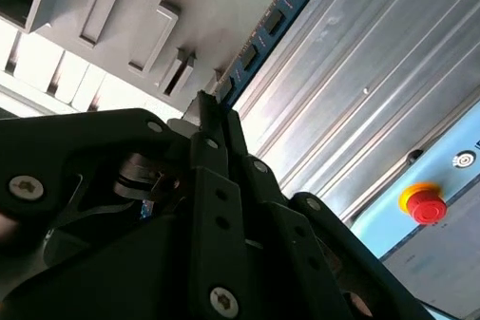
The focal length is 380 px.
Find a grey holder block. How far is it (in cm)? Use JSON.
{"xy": [26, 16], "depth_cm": 28.0}
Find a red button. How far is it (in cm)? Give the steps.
Position in the image: (427, 207)
Edges: (418, 192), (434, 222)
Size in pixels = √((434 - 418)² + (222 - 192)²) = 34 px
Physical size ≈ 2.9 cm
Depth = focal length · physical size / size in pixels = 380 · 2.9 / 34 = 32.4 cm
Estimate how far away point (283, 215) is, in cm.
10.1
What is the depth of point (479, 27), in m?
0.29
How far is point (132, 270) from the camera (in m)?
0.07
